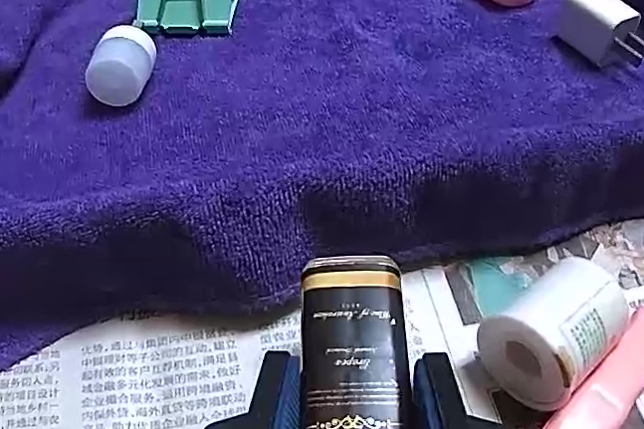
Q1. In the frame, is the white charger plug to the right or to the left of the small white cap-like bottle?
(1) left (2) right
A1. 2

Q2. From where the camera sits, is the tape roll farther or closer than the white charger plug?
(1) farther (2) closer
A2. 2

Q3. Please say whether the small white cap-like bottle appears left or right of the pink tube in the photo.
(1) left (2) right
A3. 1

